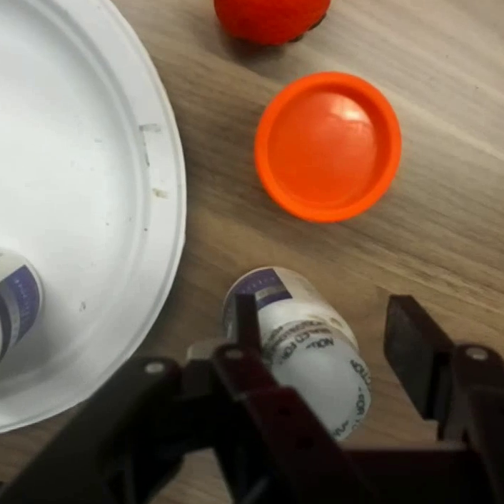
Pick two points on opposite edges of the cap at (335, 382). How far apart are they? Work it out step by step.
Physical size ≈ 3.5 cm
Edges: (290, 337), (366, 413)
Size in the image = sqrt((366 - 290)^2 + (413 - 337)^2) = 107 px
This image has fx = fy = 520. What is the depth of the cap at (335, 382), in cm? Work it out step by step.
Distance = focal length * physical size / size in the image = 520 * 3.5 / 107 = 17.0 cm
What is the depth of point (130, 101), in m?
0.215
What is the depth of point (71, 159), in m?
0.230
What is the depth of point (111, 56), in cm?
21.0
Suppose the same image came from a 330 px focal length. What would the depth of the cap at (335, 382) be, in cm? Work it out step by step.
Distance = focal length * physical size / size in the image = 330 * 3.5 / 107 = 10.8 cm
